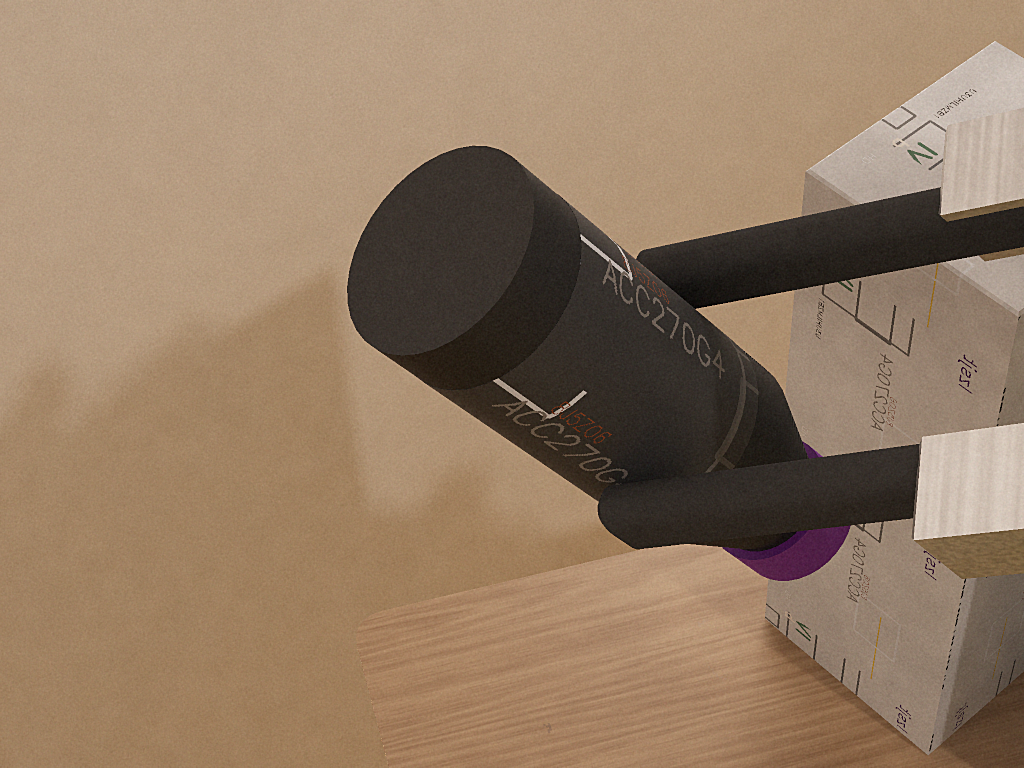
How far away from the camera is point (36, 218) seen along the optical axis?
86.6cm

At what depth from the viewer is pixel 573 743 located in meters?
0.681

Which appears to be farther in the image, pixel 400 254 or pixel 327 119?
pixel 327 119

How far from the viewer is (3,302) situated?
88.5cm

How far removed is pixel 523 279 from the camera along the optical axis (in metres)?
0.389

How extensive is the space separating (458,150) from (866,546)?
26.6cm

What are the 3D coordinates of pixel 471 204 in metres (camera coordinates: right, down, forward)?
(-0.007, -0.033, 0.402)

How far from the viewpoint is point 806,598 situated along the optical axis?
0.679m

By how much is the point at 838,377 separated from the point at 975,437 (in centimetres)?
21.5

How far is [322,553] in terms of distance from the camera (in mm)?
1123

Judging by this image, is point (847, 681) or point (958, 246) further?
point (847, 681)

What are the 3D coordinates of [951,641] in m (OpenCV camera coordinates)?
(0.126, 0.074, 0.626)

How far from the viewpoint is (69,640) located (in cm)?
105.1

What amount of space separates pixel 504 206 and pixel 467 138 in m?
0.590

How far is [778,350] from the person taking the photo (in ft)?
4.097

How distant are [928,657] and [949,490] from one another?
27.1cm

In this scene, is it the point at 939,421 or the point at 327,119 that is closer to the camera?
the point at 939,421
